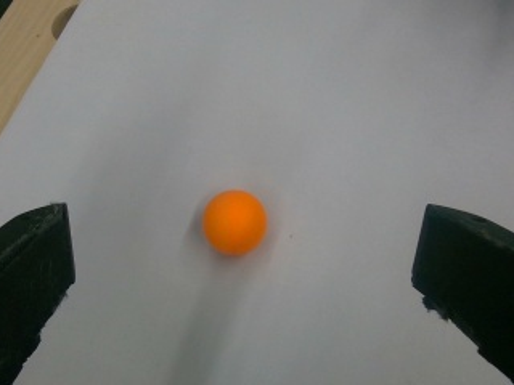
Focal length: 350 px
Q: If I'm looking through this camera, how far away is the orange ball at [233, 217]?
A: It's roughly 20.8 cm from the lens.
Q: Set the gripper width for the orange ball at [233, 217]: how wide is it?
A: About 3.8 cm.
